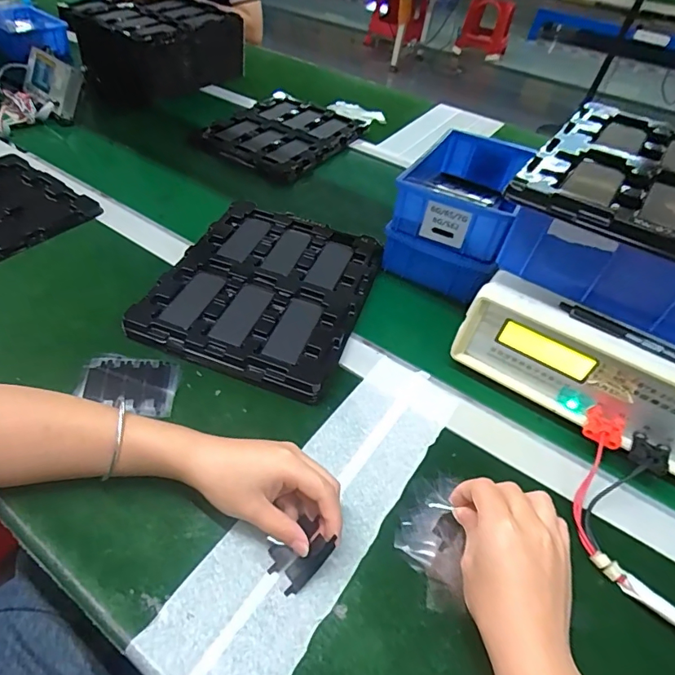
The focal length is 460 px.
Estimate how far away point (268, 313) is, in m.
0.538
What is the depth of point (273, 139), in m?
0.886
